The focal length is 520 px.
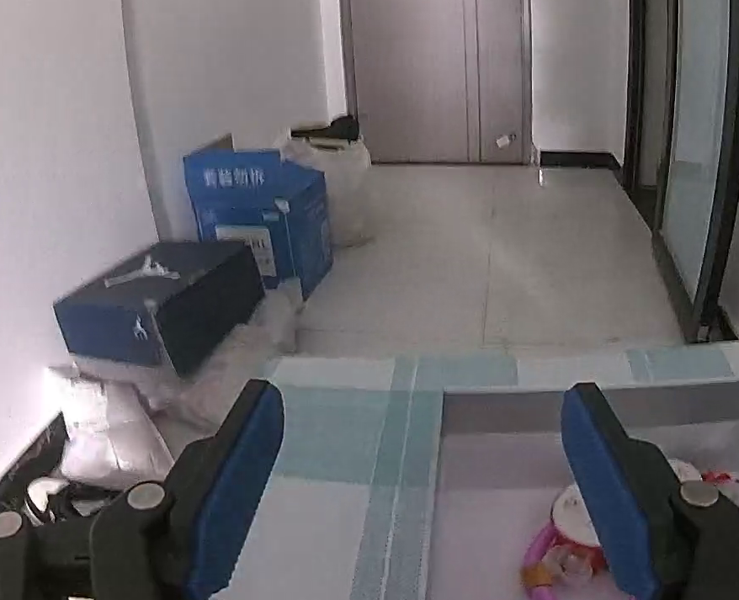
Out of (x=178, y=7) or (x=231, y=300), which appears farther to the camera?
(x=178, y=7)

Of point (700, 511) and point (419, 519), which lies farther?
point (419, 519)

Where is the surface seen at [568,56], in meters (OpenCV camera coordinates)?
(0.845, -1.046, 1.941)

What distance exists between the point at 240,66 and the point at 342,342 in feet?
3.09

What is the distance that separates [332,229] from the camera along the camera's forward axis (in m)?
1.48

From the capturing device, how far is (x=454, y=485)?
0.734 ft

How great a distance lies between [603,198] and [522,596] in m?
1.87

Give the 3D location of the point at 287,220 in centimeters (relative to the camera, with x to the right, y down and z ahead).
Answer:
(-19.0, -18.2, 117.7)

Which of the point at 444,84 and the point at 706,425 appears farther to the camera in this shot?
the point at 444,84

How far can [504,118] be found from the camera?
7.062ft

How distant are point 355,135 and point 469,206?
1.850 ft

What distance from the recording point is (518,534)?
0.20 m

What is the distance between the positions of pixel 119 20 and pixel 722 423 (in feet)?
3.84

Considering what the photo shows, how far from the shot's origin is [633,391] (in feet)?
0.61

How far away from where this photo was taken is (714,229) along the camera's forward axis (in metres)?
0.79

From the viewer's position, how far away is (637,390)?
7.33 inches

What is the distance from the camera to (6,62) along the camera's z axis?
646mm
